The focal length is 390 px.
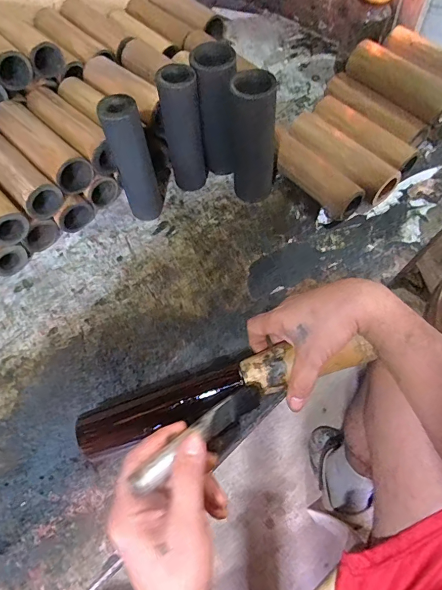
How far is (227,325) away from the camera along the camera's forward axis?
19.51 inches

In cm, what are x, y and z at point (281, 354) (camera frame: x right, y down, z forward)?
(6.1, 6.0, 39.1)

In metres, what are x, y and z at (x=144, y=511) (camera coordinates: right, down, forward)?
(-0.055, 0.156, 0.278)

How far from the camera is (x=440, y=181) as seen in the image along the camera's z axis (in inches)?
23.15

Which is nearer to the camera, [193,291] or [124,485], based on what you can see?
[124,485]

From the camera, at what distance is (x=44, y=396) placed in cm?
46.4

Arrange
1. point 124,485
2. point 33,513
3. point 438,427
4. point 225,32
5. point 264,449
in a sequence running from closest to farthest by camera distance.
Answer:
point 124,485 → point 438,427 → point 33,513 → point 225,32 → point 264,449

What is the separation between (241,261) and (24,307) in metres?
0.304

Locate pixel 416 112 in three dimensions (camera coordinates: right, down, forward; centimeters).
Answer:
(29.0, -27.0, 57.3)

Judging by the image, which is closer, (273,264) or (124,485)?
(124,485)

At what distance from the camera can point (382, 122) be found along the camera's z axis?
616 mm

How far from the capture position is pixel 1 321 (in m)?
0.519

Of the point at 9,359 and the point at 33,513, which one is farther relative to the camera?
the point at 9,359

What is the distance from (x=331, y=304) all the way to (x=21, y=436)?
14.75 inches

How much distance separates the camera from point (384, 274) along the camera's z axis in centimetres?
52.3

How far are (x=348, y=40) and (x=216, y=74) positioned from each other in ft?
1.050

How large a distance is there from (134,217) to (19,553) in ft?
1.427

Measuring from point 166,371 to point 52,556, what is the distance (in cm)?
21.1

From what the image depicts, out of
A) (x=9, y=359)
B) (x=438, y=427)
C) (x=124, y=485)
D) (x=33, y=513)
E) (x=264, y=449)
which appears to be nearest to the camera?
(x=124, y=485)

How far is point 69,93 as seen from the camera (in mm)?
605

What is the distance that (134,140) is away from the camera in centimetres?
46.6

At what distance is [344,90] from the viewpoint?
634 mm

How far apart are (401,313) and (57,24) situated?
0.734 m
